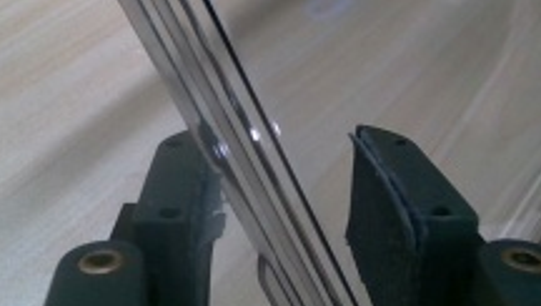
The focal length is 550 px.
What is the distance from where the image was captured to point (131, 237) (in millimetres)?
76

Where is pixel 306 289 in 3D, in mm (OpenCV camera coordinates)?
(6, 24, 98)

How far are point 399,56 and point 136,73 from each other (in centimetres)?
9.9

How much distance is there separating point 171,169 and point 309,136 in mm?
97

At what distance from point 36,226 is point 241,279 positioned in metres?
0.058

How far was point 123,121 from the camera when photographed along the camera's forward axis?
6.50 inches

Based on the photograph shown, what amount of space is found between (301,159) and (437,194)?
9.5 centimetres

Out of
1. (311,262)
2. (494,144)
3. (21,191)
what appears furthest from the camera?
(494,144)

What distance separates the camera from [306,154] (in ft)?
0.581

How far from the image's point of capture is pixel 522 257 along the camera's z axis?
0.073 meters

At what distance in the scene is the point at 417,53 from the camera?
0.696 ft

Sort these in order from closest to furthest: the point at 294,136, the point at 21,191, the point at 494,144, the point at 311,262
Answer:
1. the point at 311,262
2. the point at 21,191
3. the point at 294,136
4. the point at 494,144

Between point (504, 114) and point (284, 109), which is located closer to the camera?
point (284, 109)

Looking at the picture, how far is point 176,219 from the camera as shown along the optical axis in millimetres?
74

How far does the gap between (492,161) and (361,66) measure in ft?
0.185

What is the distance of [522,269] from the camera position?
7.0cm

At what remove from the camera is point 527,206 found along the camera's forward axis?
19.1 cm

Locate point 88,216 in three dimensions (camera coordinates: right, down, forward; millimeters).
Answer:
(-51, 18, 148)

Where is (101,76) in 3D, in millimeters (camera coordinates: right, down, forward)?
(-55, -25, 171)

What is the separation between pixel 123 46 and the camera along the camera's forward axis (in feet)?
0.586

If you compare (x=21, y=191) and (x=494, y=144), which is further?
(x=494, y=144)

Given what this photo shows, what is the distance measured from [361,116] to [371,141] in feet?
0.302

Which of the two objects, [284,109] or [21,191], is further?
[284,109]
